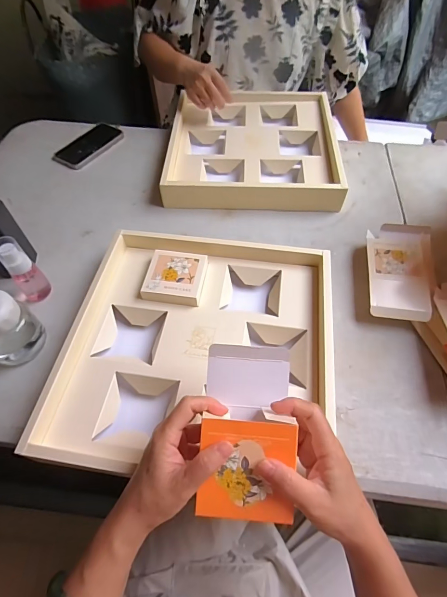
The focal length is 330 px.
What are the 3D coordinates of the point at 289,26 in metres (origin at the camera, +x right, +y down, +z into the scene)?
(0.157, -0.641, 0.791)

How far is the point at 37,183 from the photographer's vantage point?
2.319 ft

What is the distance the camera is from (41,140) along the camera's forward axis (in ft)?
2.59

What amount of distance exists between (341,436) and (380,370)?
0.371 feet

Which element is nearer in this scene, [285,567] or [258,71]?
[285,567]

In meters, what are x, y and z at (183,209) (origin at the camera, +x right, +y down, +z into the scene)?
(-0.082, -0.181, 0.678)

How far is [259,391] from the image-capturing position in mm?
339

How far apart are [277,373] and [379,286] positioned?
0.27m

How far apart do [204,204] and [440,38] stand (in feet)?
5.13

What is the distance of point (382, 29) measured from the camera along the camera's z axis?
4.564ft

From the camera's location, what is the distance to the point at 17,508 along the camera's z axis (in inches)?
44.74

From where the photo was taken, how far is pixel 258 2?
746 millimetres

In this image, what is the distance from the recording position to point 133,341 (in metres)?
0.51

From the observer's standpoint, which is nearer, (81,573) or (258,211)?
(81,573)

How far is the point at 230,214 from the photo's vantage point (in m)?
0.67

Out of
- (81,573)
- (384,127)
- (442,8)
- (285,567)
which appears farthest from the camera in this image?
(442,8)

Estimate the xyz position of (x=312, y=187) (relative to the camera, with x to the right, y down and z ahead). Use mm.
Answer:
(173, -216, 652)

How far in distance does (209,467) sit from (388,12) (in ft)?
6.09

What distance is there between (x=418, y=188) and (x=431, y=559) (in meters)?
0.98

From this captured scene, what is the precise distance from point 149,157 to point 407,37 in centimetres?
144.9

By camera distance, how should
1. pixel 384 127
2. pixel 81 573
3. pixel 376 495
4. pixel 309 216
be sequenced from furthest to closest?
pixel 384 127 → pixel 309 216 → pixel 376 495 → pixel 81 573

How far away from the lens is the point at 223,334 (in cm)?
46.9

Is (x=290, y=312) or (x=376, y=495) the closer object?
(x=376, y=495)
